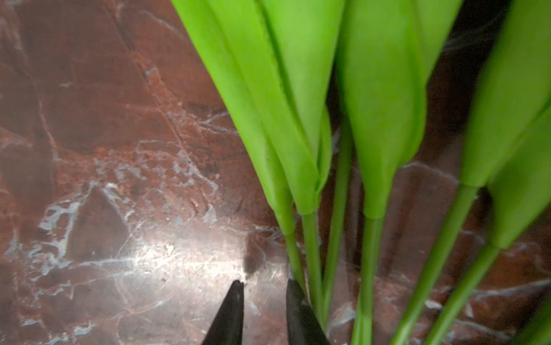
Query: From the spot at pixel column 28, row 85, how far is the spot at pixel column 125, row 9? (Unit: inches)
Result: 2.3
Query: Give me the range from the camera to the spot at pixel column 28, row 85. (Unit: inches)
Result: 3.4
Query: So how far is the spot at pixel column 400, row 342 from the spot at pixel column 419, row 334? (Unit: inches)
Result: 0.4
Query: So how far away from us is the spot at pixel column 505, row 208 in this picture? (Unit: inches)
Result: 3.3
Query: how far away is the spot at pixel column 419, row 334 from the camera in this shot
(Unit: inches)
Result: 4.3
